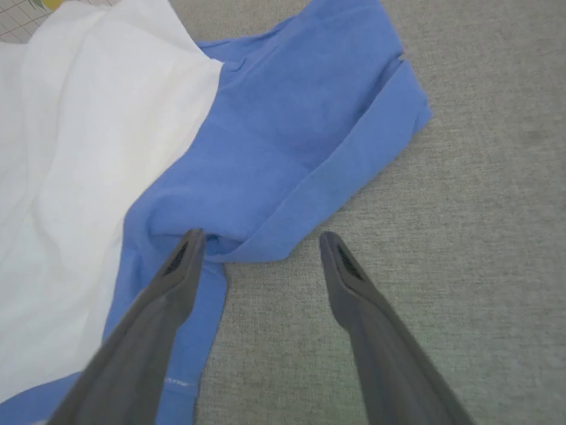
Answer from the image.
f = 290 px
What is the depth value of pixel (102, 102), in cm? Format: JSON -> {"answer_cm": 17}
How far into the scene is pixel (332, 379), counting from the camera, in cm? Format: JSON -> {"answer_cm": 12}
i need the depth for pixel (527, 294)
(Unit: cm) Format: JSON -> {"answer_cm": 12}
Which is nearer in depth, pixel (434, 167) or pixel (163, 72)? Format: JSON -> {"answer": "pixel (434, 167)"}
